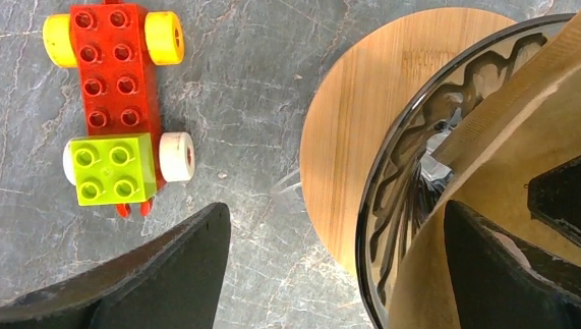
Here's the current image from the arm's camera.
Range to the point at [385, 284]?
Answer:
around 14.9 cm
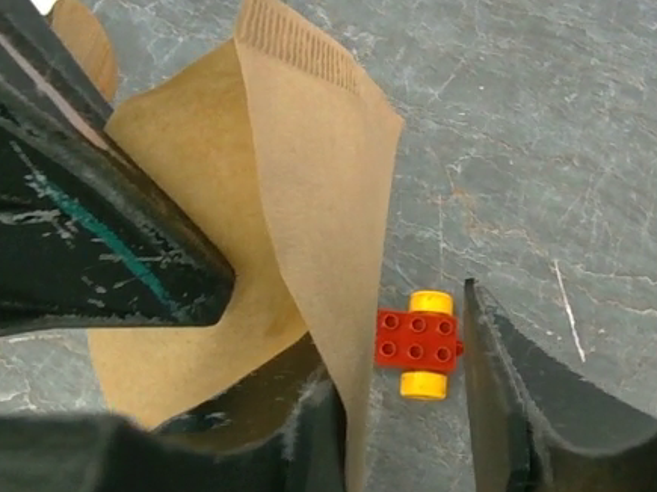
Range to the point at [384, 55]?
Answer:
around 47.8 cm
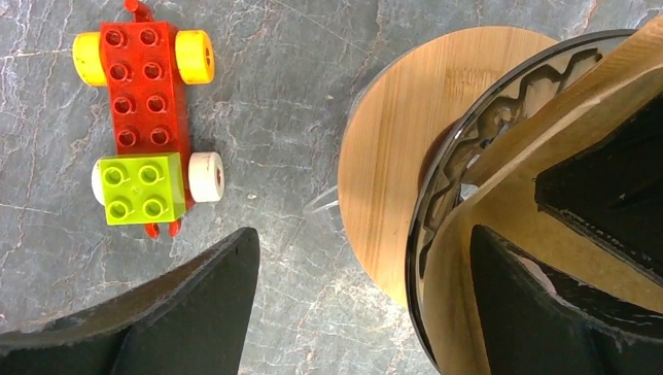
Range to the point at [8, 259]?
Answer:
around 27.0 cm
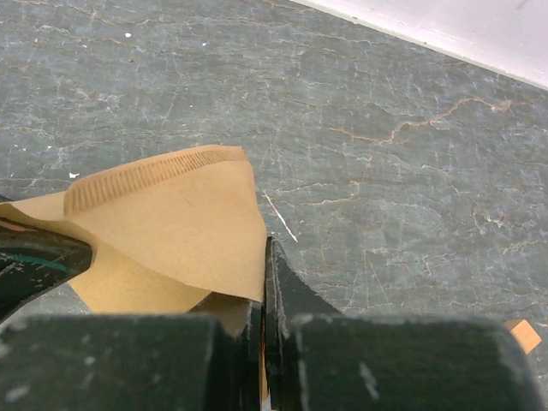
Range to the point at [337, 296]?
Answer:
around 38.7 cm
